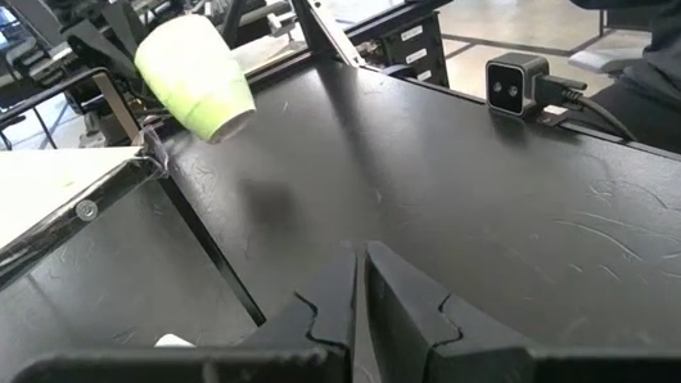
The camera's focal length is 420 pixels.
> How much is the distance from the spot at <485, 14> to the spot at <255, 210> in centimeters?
361.0 centimeters.
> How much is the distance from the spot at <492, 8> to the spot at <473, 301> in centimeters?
380.9 centimeters.
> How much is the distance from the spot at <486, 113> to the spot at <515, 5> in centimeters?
353.5 centimeters.
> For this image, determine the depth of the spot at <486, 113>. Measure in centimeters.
39.5 centimeters.
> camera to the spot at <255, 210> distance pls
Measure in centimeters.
38.0 centimeters.
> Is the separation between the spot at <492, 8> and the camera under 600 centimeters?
Yes.
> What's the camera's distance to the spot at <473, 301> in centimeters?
23.1 centimeters.
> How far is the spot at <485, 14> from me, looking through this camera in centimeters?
343.2 centimeters.
